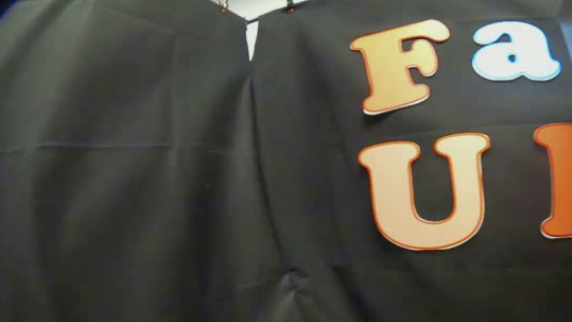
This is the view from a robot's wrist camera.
What depth would a depth sensor at the camera report for the point at (562, 235), in inches?
=> 22.2 inches.
Am I right that the point at (362, 70) is closer to the camera than the point at (498, 135), or not? Return a boolean.
=> False
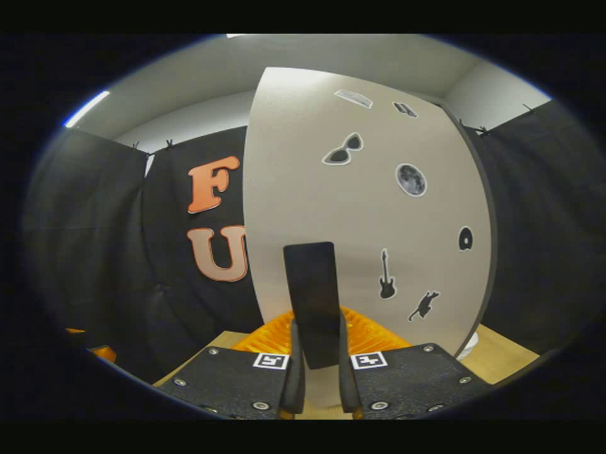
What depth would a depth sensor at the camera report for the point at (175, 339), in inches?
=> 28.0 inches.
Am I right that the point at (185, 346) is closer to the camera than the point at (240, 97), or not? Return a boolean.
=> True
